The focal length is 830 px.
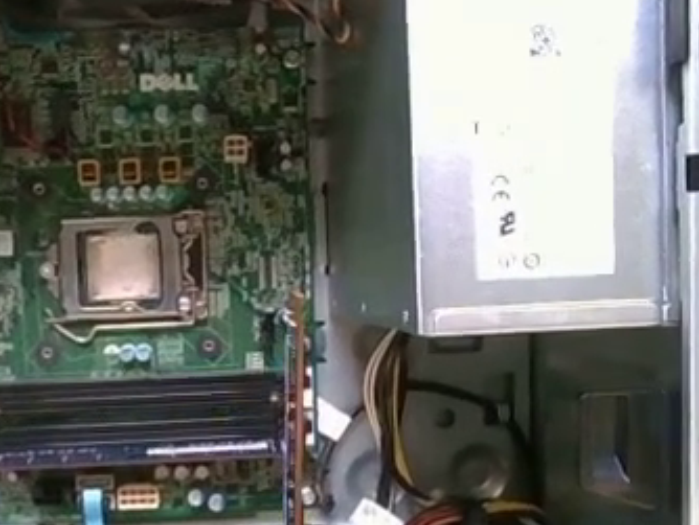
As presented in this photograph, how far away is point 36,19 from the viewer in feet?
1.010

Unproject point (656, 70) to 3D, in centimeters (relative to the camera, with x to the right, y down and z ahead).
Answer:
(9.0, -5.7, 26.8)

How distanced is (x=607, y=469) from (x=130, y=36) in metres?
0.271

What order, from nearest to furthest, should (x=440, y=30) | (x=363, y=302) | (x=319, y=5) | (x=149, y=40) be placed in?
(x=440, y=30), (x=363, y=302), (x=319, y=5), (x=149, y=40)

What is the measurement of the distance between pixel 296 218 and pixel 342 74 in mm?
70

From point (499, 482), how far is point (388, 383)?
81 millimetres

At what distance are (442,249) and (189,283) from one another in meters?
0.158

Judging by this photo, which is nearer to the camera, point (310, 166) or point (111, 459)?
point (111, 459)

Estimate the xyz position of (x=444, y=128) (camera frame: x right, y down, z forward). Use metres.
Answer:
(0.027, -0.039, 0.255)

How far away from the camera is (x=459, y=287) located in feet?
0.836

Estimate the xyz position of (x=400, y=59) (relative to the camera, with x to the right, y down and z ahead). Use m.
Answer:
(0.014, -0.061, 0.261)

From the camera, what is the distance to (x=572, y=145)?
0.262 meters

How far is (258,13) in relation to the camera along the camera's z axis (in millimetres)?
362

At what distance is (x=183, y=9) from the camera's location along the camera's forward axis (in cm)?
31.4

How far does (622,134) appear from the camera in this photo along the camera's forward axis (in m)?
0.265

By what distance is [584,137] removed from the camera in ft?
0.863

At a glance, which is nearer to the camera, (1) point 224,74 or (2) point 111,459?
(2) point 111,459

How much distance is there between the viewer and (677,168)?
0.266 meters

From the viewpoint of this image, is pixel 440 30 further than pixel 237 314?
No

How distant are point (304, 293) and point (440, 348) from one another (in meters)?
0.074

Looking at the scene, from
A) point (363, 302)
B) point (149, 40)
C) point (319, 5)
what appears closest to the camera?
point (363, 302)

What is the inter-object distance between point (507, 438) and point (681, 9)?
0.738ft

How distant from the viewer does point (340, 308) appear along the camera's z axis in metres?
0.378
